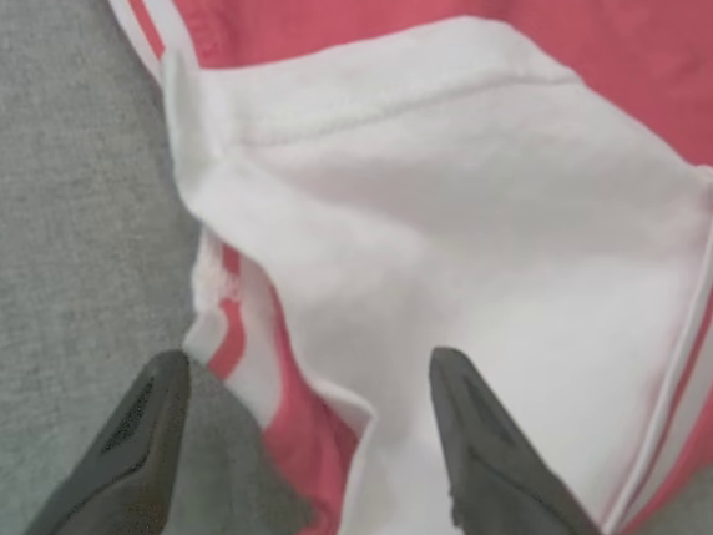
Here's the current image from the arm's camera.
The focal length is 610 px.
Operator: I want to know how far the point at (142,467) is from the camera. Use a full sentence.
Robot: The z-distance from the camera to the point at (142,467) is 7.4 centimeters.
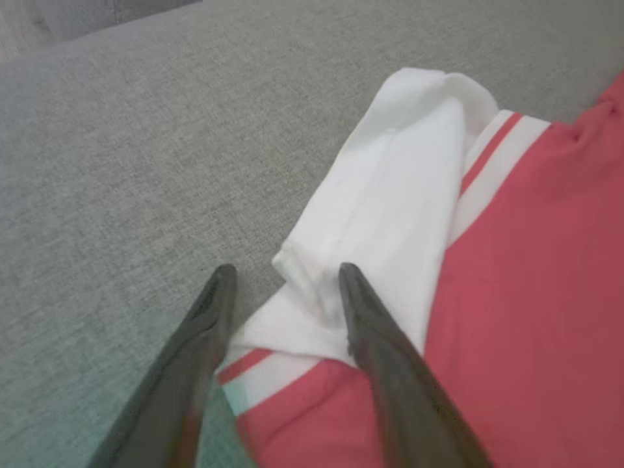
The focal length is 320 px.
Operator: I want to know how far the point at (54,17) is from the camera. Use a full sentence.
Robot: The z-distance from the camera to the point at (54,17) is 28.0 centimeters.
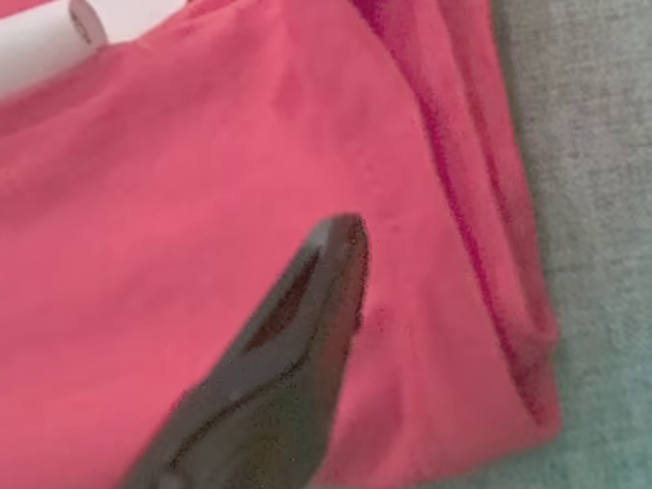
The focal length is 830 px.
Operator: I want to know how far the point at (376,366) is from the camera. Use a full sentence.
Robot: The z-distance from the camera to the point at (376,366) is 11.3 centimeters.
